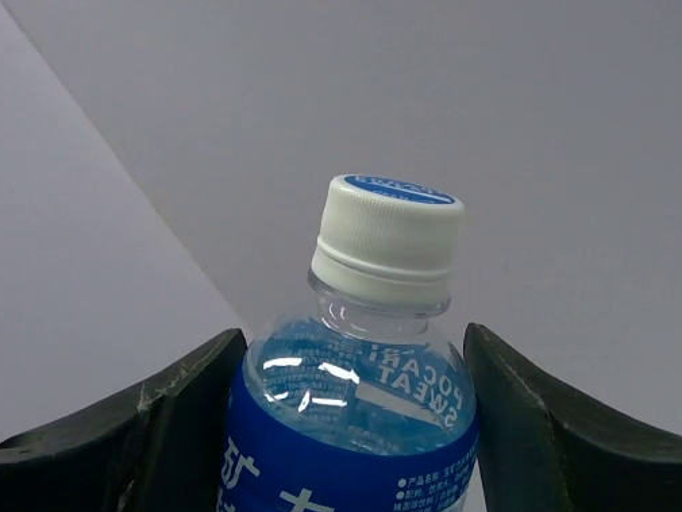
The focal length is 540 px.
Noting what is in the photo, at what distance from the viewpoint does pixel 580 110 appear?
331 millimetres

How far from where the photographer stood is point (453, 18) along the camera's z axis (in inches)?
13.64

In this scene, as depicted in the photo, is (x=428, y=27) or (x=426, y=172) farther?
(x=426, y=172)

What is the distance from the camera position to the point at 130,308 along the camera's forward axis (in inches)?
22.11

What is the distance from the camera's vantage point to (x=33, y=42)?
55.2 centimetres

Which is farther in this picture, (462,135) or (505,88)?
(462,135)

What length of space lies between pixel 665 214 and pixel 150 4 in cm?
43.5

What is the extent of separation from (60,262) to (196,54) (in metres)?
0.241

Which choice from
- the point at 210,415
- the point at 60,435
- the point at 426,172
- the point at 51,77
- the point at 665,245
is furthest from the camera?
the point at 51,77

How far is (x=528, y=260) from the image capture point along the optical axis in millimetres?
406

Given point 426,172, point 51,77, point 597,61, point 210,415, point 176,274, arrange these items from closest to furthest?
point 210,415 → point 597,61 → point 426,172 → point 51,77 → point 176,274

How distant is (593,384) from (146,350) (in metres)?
0.433

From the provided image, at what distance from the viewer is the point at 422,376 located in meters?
0.107

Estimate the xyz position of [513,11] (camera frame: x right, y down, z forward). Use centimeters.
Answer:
(10.6, -15.0, 32.4)

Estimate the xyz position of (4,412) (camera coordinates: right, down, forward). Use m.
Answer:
(-0.289, 0.135, 0.469)

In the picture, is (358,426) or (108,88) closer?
(358,426)

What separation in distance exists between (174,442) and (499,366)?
65mm

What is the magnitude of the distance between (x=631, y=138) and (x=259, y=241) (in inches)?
13.87

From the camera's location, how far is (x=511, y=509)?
0.099 m

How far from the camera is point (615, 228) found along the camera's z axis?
1.168ft

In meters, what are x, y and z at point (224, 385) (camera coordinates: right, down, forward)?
(-0.027, 0.031, 0.127)

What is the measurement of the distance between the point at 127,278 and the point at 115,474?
0.527 metres

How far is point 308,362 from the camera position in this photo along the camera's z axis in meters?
0.107
